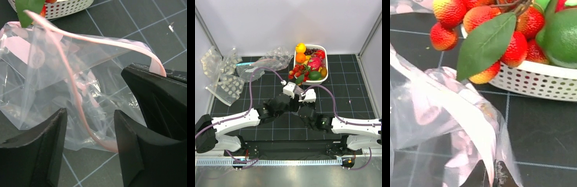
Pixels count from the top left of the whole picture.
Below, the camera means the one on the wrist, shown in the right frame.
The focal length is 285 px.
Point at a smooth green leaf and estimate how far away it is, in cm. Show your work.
Position in the image: (484, 46)
Edges: (457, 67), (515, 22)
Apparent span = sqrt((515 - 457)**2 + (67 - 22)**2) = 73 px
Real span ~ 7.8 cm
Depth = focal length * real span / apparent span = 285 * 7.8 / 73 = 30.5 cm
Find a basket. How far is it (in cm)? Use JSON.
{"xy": [553, 85], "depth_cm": 36.7}
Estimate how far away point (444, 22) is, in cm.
33.6
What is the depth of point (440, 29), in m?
0.352
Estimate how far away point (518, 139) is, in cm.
37.7
